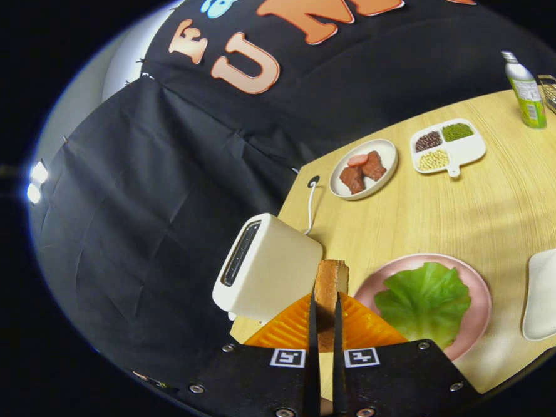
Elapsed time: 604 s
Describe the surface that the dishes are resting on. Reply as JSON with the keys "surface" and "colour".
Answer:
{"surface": "table", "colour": "light brown"}
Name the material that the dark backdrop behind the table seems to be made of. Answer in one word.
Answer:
Fabric
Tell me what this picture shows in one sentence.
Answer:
A gripper holds a brown piece that looks like bread over a table with a toaster, lettuce on a pink plate, and other dishes of food, in front of a dark backdrop with colourful letters.
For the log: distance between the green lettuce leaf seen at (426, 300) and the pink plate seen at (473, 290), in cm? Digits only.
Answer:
6.8
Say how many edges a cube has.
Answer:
Twelve edges
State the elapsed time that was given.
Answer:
The elapsed time is 604 seconds.
